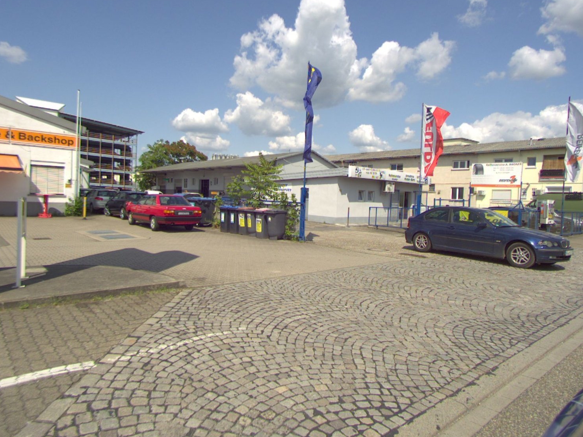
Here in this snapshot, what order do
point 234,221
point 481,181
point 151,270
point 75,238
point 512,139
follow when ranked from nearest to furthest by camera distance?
point 151,270, point 75,238, point 234,221, point 481,181, point 512,139

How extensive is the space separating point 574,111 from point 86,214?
25925mm

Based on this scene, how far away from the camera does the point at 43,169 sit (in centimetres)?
1875

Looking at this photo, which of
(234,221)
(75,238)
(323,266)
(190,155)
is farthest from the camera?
(190,155)

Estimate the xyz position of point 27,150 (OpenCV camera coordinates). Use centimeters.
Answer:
(-1279, -314, 1816)

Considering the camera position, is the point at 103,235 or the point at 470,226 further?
the point at 103,235

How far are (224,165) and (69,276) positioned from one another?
139ft

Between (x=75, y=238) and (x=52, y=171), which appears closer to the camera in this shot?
(x=75, y=238)

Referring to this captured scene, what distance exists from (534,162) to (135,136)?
222ft

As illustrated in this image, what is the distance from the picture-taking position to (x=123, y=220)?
18.9 meters

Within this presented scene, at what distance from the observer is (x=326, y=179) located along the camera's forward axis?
2331cm

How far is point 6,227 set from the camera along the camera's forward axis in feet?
45.6

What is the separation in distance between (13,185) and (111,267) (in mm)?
15275

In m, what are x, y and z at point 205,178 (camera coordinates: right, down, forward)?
(-12.62, -5.73, 56.70)

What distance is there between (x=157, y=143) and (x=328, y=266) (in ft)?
228

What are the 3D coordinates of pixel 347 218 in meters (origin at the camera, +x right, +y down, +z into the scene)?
(3.28, -0.02, 23.42)

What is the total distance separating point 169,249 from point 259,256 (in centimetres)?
260

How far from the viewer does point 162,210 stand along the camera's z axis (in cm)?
1457

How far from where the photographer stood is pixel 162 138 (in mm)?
71864

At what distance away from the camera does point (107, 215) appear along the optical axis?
69.6 ft

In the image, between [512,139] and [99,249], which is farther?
[512,139]

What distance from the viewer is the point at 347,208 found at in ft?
76.5

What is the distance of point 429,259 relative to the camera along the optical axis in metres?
10.2
